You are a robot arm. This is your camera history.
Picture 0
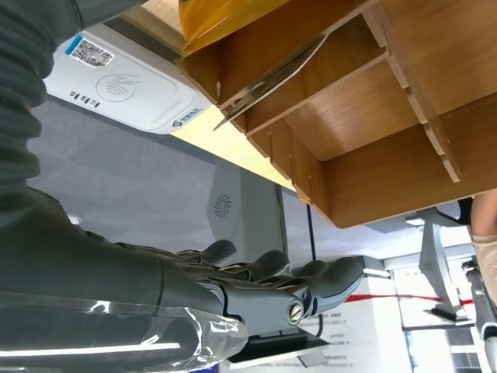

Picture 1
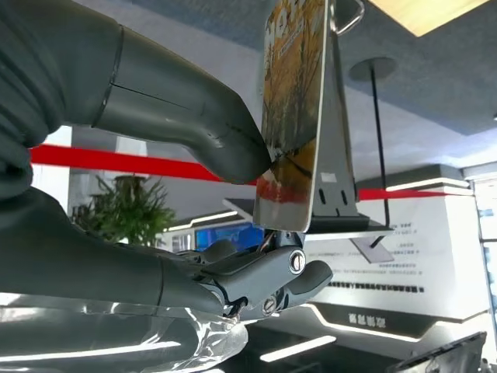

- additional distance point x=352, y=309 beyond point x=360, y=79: 3.47 meters
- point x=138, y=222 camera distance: 2.64 meters
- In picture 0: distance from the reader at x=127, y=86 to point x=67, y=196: 2.46 meters
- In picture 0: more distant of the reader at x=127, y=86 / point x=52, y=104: Point x=52, y=104
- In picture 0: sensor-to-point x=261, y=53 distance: 0.19 meters
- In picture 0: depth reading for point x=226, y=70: 0.21 meters
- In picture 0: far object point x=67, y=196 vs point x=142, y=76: Point x=67, y=196
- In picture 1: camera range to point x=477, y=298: 4.81 meters
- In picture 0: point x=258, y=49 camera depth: 0.19 meters
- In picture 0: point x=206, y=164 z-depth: 2.11 meters
